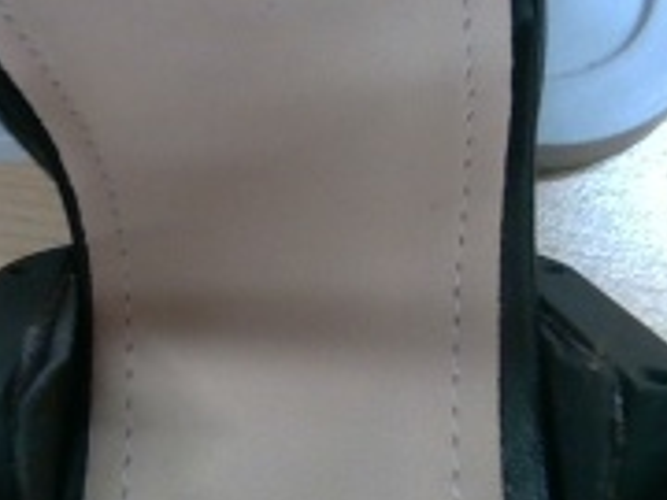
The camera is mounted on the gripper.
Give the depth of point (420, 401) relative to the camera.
The image puts point (420, 401) at a depth of 8.0 cm.
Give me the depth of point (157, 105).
Point (157, 105) lies at roughly 8.4 cm from the camera.
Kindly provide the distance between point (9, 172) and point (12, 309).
From point (9, 172) to point (12, 309) it is 6.2 cm.
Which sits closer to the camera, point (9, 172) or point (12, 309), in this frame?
Of the two, point (9, 172) and point (12, 309), the one nearest the camera is point (12, 309).
